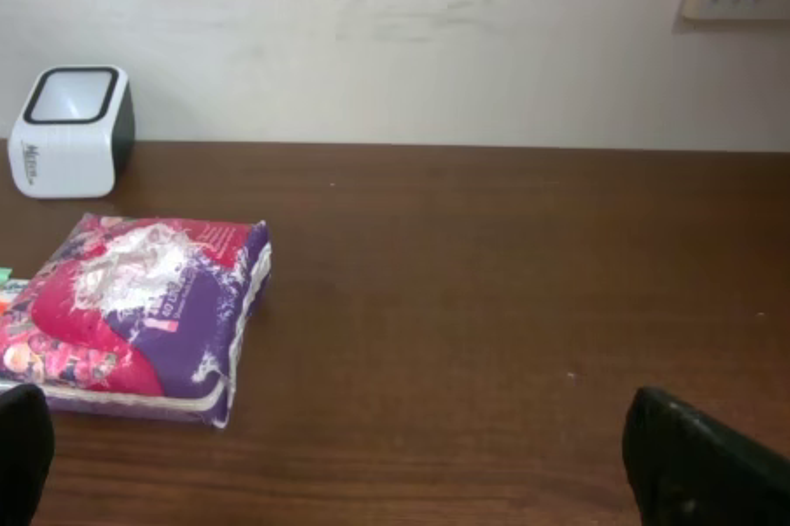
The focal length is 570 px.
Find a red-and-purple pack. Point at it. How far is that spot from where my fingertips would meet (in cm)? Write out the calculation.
Where the fingertips would meet: pixel (329, 417), depth ≈ 9.5 cm
Red-and-purple pack: pixel (116, 332), depth ≈ 27.4 cm
Forward = object depth − fingertip depth = 27.4 − 9.5 = 17.9 cm
Right of the fingertips ≈ -10.4 cm
Down from the fingertips ≈ 2.5 cm
Distance = √(forward² + right² + down²) = √(17.9² + (-10.4)² + 2.5²) = 20.9 cm
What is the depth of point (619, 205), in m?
0.51
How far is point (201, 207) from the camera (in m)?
0.50
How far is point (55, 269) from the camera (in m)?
0.32
